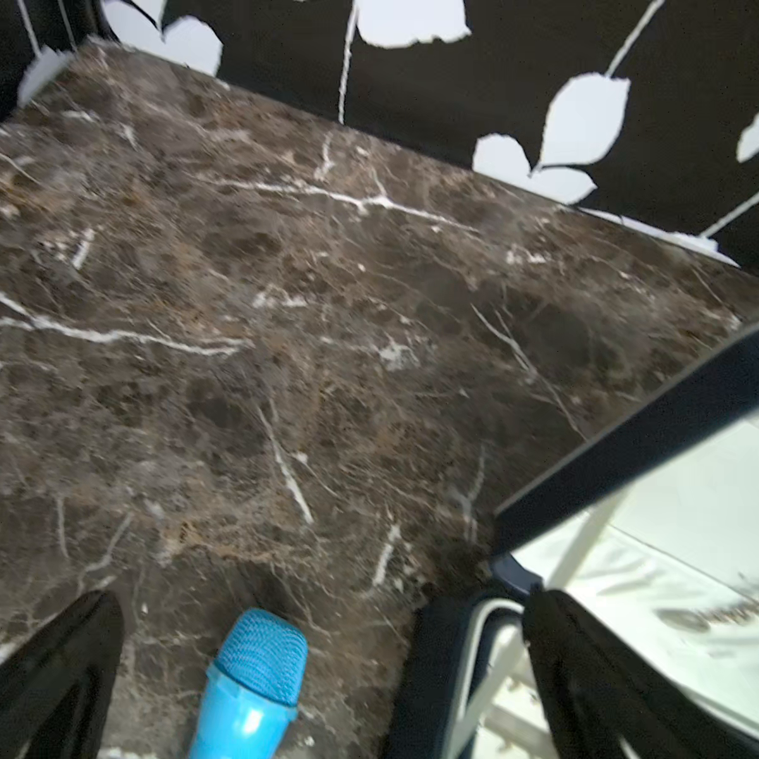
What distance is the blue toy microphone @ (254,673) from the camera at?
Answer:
Approximately 206mm.
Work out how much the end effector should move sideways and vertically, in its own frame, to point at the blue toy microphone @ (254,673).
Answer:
It's 33mm to the left and 128mm down in the gripper's frame.
